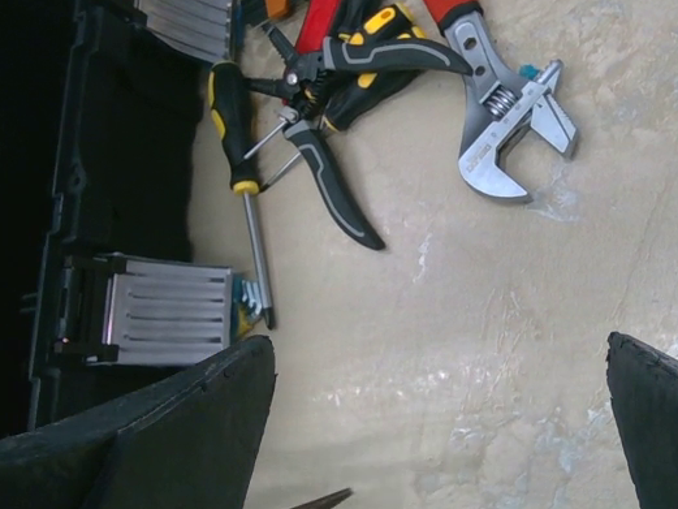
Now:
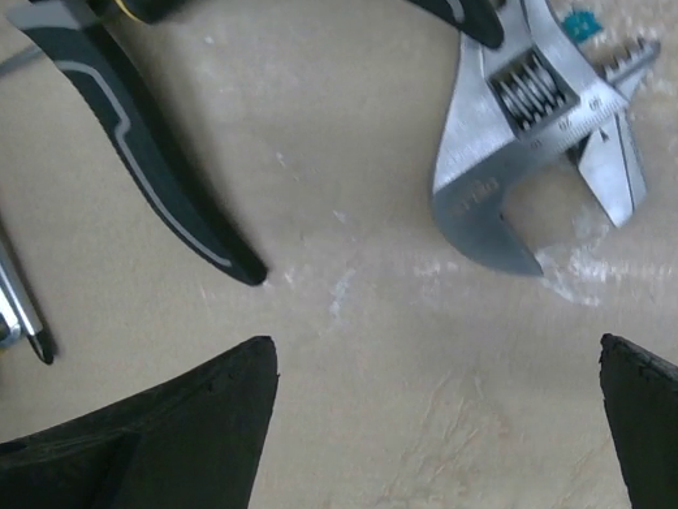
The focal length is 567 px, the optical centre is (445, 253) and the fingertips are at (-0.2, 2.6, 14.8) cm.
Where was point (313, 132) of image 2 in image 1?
[407, 163]
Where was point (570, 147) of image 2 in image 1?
[524, 118]
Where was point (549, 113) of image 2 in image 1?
[511, 107]
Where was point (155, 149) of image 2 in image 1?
[333, 176]
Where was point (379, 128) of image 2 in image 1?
[438, 151]
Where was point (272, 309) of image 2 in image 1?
[387, 270]
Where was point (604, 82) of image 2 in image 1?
[533, 82]
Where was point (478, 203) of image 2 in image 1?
[481, 160]
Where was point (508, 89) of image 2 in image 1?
[492, 104]
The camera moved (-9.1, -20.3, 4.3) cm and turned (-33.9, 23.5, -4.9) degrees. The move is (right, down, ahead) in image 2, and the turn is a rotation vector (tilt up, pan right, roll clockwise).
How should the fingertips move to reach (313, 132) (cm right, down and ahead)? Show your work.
In image 1: (407, 163)
Lens distortion: small
Without the rotation = (407, 163) rotated by (33.9, -23.5, 4.9) degrees = (108, -354)
Shift in y = -354 - 132 = -486 px
Pixels from centre = -354 - 253 = -607 px
Depth = (focal length · move down - pixels from centre · move ahead) / shift = (567 · (-20.3) - (-607) · 4.3) / (-486) = (-11510.1 - (-2610.1)) / (-486) = -8900 / (-486) = 18.3 cm
Right of the camera = (x - centre x) · depth / focal length = (313 - 445) · 18.3 / 567 = -4.3 cm
Down from the camera = (y - centre y) · depth / focal length = (132 - 253) · 18.3 / 567 = -3.9 cm
From the fingertips = (right, down, depth) - fingertips = (-4.3, -3.9, 18.3) - (-0.2, 2.6, 14.8) = (-4.1, -6.5, 3.5) cm
Between the fingers? no
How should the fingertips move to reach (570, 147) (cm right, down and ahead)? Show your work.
In image 1: (524, 118)
Lens distortion: small
Without the rotation = (524, 118) rotated by (33.9, -23.5, 4.9) degrees = (298, -379)
Shift in y = -379 - 147 = -526 px
Pixels from centre = -379 - 253 = -632 px
Depth = (focal length · move down - pixels from centre · move ahead) / shift = (567 · (-20.3) - (-632) · 4.3) / (-526) = (-11510.1 - (-2717.6)) / (-526) = -8792.5 / (-526) = 16.7 cm
Right of the camera = (x - centre x) · depth / focal length = (570 - 445) · 16.7 / 567 = 3.7 cm
Down from the camera = (y - centre y) · depth / focal length = (147 - 253) · 16.7 / 567 = -3.1 cm
From the fingertips = (right, down, depth) - fingertips = (3.7, -3.1, 16.7) - (-0.2, 2.6, 14.8) = (3.9, -5.7, 1.9) cm
Between the fingers? no
